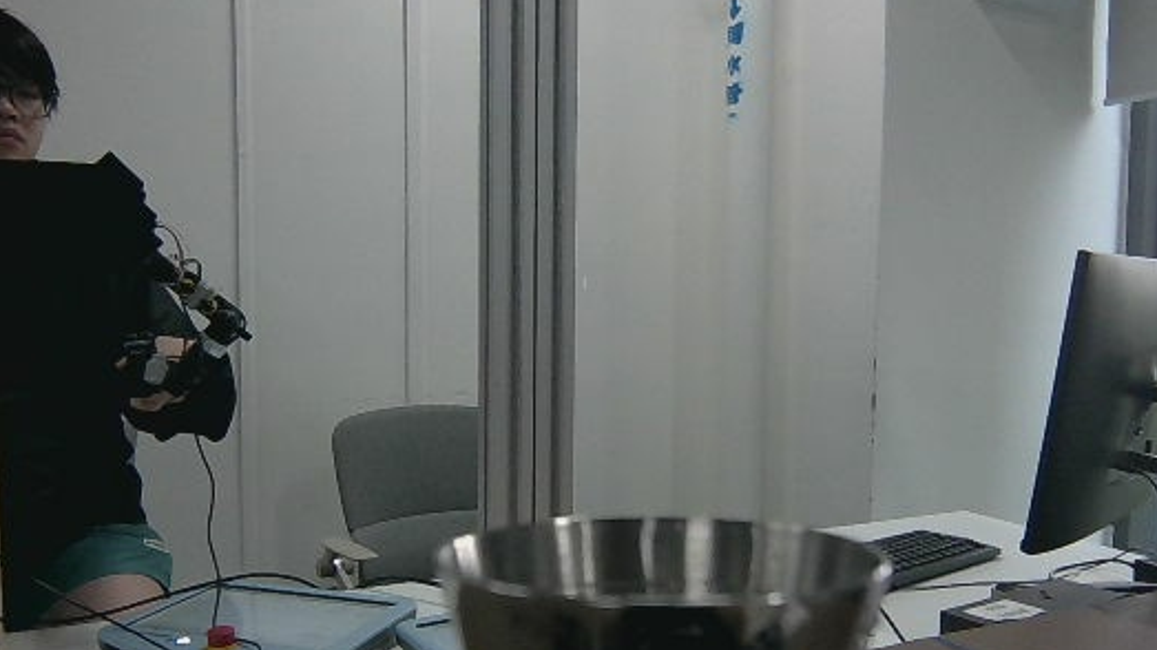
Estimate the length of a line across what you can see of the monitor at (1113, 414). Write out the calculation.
Actual size ≈ 31.8 cm
Edge pixels: (1091, 534), (1143, 258)
Size in pixels = √((1143 − 1091)² + (534 − 258)²) = 281 px
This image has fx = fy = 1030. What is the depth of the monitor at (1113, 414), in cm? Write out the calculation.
Distance = focal length × actual size / size in pixels = 1030 × 31.8 / 281 = 116.6 cm
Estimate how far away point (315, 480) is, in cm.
260.7
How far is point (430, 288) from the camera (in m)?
2.702
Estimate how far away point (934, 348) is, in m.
2.624
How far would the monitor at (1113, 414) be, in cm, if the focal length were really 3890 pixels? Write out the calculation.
Distance = focal length × actual size / size in pixels = 3890 × 31.8 / 281 = 440.2 cm
